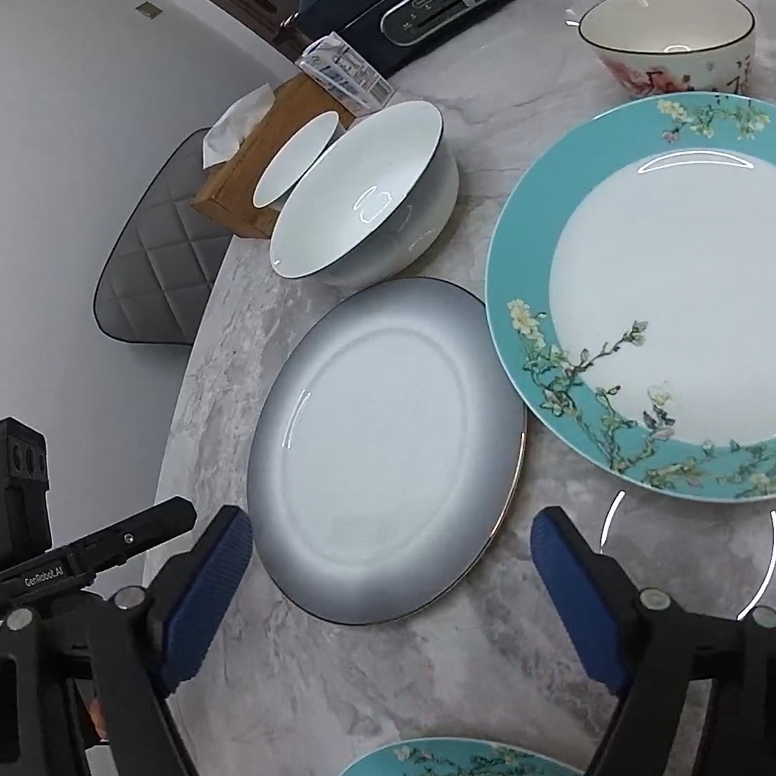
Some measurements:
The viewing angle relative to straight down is 46 deg.
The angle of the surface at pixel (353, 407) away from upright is 85 deg.
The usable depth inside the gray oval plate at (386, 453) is 0.6 inches.
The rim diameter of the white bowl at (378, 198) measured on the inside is 5.8 inches.
